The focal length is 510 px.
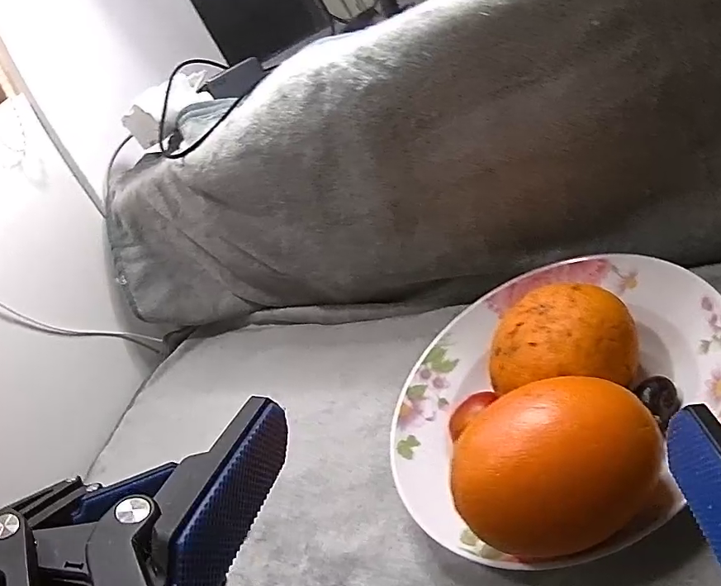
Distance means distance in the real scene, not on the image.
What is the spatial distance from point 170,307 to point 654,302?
50.1cm

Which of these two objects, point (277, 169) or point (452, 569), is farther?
point (277, 169)

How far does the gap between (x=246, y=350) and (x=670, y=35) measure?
1.479 ft

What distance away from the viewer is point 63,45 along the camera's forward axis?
53.5 cm

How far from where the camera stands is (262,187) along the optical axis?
37.0cm

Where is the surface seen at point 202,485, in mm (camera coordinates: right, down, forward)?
(-31, 35, 87)

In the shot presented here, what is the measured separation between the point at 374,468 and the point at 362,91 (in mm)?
220

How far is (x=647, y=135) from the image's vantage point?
218 millimetres

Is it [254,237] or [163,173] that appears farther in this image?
[163,173]

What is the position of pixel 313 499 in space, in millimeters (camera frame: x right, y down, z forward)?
(-34, 128, 300)

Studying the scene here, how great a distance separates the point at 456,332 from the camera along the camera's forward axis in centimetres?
29.6

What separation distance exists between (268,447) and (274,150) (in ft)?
0.88

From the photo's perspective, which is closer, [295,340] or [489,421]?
[489,421]

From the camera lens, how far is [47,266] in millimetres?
534

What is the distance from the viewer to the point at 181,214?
1.554 ft

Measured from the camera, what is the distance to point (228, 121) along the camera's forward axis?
1.233 ft

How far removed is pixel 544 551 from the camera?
5.76 inches

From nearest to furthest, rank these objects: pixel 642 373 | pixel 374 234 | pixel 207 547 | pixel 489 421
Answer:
pixel 207 547
pixel 489 421
pixel 642 373
pixel 374 234

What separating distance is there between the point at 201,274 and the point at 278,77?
0.27 m

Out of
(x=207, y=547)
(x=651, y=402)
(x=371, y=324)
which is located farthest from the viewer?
(x=371, y=324)

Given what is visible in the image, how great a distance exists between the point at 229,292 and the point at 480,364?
1.083 feet

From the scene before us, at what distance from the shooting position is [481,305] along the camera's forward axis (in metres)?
0.30

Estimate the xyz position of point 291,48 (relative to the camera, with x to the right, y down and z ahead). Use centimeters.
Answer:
(-16.2, -49.3, 95.6)
